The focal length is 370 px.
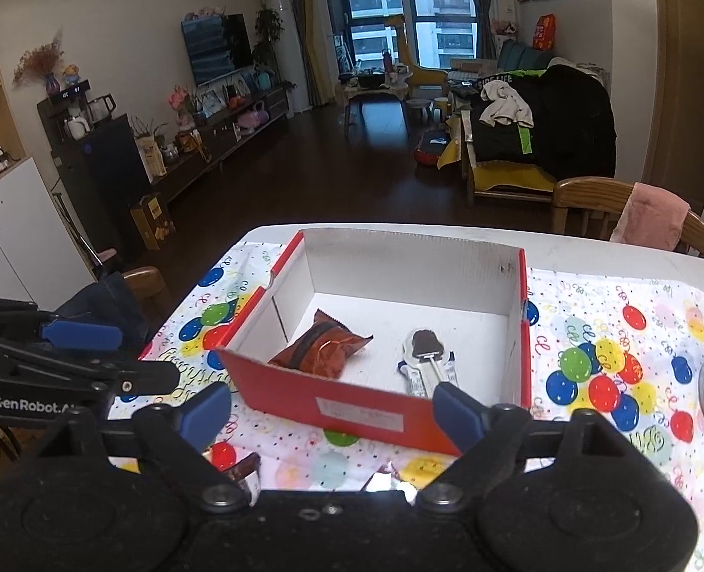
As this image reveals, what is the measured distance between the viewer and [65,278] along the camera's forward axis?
5.345 feet

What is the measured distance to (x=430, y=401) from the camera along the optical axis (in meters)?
0.27

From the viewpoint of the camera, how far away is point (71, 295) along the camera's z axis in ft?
5.48

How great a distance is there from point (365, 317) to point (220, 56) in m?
3.87

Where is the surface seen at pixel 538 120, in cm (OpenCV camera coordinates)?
(93.6, -82.9, 157.2)

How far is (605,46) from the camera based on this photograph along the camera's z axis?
1349 millimetres

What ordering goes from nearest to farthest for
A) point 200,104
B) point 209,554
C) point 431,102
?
1. point 209,554
2. point 200,104
3. point 431,102

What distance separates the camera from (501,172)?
185.9 cm

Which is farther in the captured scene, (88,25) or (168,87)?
(168,87)

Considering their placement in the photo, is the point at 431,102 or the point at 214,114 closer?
the point at 214,114

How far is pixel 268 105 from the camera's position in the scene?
3775mm

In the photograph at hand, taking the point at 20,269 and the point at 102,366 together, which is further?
the point at 20,269

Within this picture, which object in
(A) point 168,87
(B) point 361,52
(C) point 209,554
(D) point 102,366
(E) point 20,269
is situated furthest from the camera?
(B) point 361,52

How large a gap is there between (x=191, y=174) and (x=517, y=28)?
151.65 inches

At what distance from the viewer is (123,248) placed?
2075mm

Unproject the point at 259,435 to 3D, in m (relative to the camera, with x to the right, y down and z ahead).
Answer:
(-0.099, 0.160, 0.371)

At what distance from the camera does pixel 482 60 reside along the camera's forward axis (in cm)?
359.3

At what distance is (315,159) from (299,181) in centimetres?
41.8

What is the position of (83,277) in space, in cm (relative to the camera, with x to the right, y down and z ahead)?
(-154.0, -6.3, 175.5)

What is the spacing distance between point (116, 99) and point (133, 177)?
766mm

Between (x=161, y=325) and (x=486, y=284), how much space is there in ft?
2.02

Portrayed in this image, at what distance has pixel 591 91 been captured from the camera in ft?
4.67

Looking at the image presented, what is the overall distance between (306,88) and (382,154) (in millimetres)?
2221
